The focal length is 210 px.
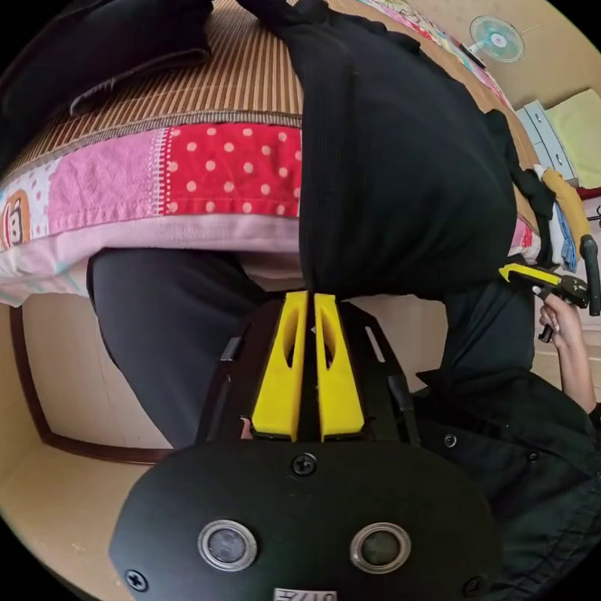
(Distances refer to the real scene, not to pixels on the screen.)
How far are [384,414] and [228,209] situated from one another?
0.536 ft

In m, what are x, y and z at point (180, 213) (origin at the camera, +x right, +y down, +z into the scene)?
(-0.090, -0.064, 0.138)

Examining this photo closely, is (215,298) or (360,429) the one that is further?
(215,298)

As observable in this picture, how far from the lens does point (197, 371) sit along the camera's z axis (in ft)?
0.420

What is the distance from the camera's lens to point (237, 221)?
15.9 centimetres

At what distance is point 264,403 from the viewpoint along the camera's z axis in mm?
67

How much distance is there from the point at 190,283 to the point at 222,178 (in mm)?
82

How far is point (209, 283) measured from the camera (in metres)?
0.150

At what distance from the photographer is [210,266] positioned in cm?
15.9

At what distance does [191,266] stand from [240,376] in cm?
10.9

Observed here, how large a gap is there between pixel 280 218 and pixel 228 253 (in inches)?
2.29

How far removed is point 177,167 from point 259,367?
0.501 ft

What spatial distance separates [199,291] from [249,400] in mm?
101

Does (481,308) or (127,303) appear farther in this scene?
(481,308)

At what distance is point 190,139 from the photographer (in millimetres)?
123

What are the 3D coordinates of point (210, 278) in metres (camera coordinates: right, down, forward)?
(-0.068, -0.016, 0.153)

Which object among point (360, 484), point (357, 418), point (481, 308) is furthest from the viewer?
point (481, 308)

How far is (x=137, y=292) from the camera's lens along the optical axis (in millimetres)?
129

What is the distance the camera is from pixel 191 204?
5.47 inches

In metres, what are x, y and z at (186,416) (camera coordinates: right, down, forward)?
(-0.081, 0.081, 0.126)

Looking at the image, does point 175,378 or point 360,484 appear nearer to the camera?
point 360,484

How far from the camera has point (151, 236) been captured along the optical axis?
0.134m

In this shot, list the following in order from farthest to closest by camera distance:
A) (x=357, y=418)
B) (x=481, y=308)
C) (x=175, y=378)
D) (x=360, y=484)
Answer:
(x=481, y=308), (x=175, y=378), (x=357, y=418), (x=360, y=484)
